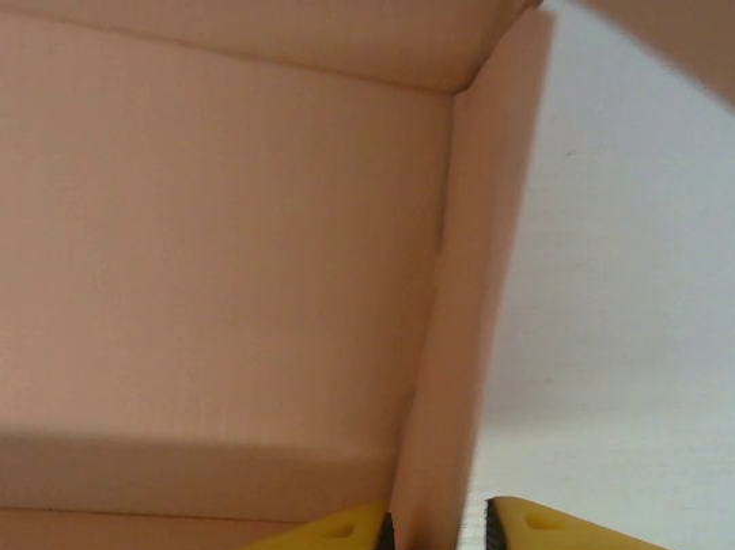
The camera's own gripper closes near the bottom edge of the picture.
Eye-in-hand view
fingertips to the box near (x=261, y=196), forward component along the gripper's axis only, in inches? 1.7 inches.
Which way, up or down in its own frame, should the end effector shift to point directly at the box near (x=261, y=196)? Up.
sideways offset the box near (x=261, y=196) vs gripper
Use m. Left by 0.038 meters.
